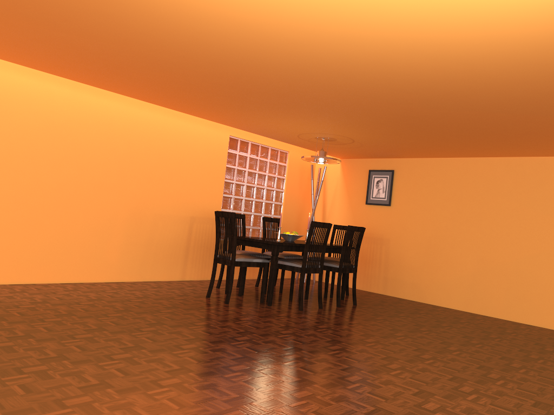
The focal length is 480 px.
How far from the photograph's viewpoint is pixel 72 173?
4.33 metres

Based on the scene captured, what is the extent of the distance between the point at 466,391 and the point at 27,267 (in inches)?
139

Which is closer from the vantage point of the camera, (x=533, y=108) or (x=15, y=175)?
(x=533, y=108)

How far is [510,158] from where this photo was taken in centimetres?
511

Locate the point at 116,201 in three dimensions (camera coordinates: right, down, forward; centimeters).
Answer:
(-156, -6, 466)

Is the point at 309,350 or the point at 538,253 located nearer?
the point at 309,350

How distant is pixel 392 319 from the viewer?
429cm

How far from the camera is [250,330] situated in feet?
10.7

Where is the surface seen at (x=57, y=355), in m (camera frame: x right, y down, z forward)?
(-1.07, 0.72, 2.33)

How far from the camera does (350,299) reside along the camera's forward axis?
524 centimetres

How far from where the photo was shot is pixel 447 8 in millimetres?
1987

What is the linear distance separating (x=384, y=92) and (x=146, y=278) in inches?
122

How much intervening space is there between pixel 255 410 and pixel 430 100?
7.89ft

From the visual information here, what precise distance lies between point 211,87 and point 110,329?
1.87 m

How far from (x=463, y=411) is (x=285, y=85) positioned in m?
2.27

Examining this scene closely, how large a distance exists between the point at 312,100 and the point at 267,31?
128 centimetres

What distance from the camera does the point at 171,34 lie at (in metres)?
2.62

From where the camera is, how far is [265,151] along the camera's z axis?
6147 mm

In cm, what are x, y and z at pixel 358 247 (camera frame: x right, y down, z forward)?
(83, 41, 489)

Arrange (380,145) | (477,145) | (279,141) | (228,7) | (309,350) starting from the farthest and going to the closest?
(279,141)
(380,145)
(477,145)
(309,350)
(228,7)

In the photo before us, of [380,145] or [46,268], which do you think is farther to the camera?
[380,145]

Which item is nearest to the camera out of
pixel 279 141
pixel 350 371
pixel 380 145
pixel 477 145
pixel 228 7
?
pixel 228 7

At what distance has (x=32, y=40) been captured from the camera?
2969mm
